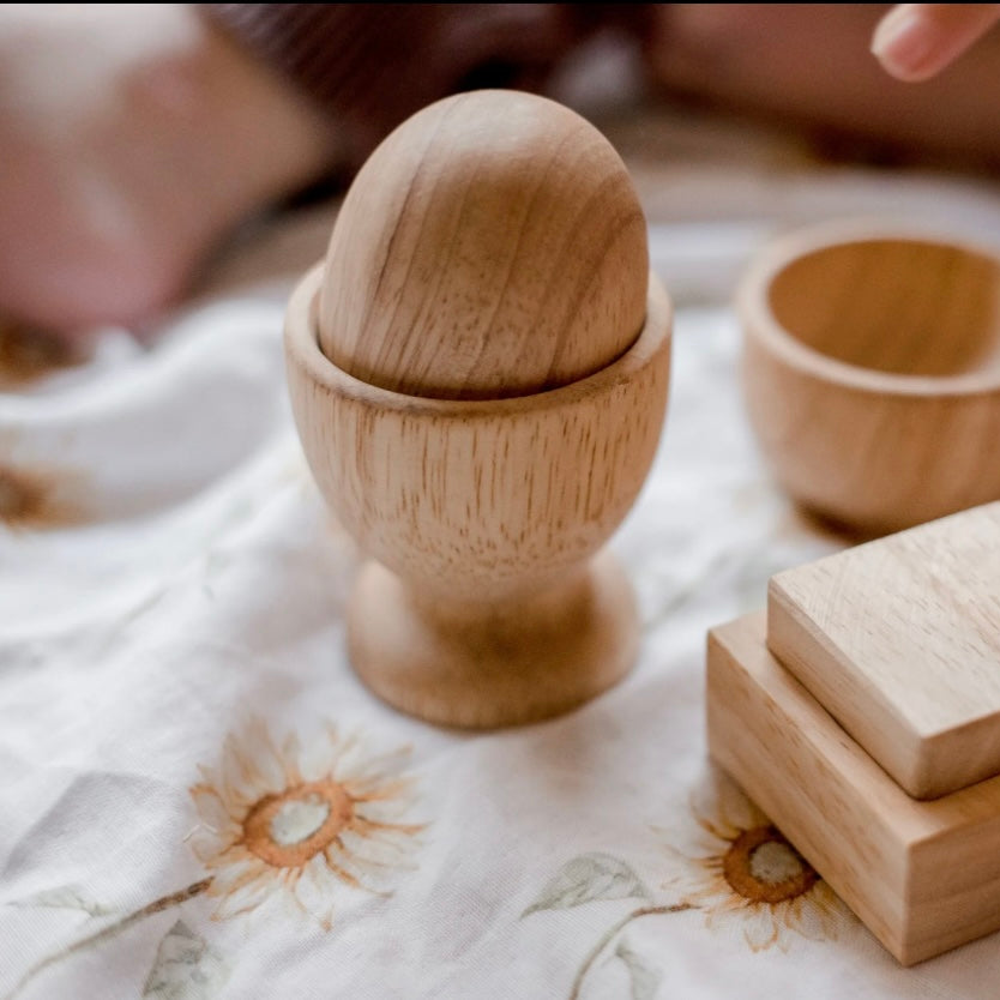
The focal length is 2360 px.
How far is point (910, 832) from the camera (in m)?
0.319
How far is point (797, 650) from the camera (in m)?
0.342
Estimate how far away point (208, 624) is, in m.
0.372
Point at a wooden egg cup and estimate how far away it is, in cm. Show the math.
Position in the image: (483, 525)
Endpoints: (319, 266), (542, 717)
Size in the image = sqrt((542 - 319)^2 + (717 - 266)^2) = 503 px
Actual size: about 7.3 cm
Distance = focal length * actual size / size in the image = 2360 * 7.3 / 503 = 34.3 cm
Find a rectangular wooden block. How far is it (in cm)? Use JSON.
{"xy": [969, 825], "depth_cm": 32.1}
